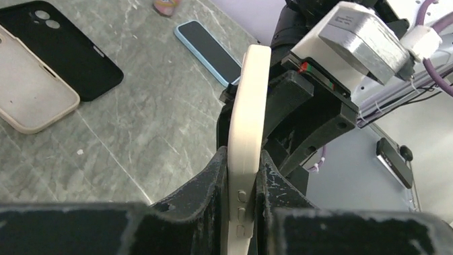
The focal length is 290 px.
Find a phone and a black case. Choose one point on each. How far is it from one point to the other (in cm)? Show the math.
Phone: at (194, 36), depth ~ 56.6 cm
Black case: at (62, 46), depth ~ 38.5 cm
Offset in the image plane ~ 15.2 cm
Depth offset = 56.6 - 38.5 = 18.1 cm
Distance = sqrt(offset in the image plane**2 + depth offset**2) = sqrt(15.2**2 + 18.1**2) = 23.6 cm
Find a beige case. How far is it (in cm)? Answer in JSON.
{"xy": [21, 90], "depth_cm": 32.7}
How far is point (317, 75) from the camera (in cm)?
20.7
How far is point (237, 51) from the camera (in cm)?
65.5
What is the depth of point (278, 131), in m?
0.243
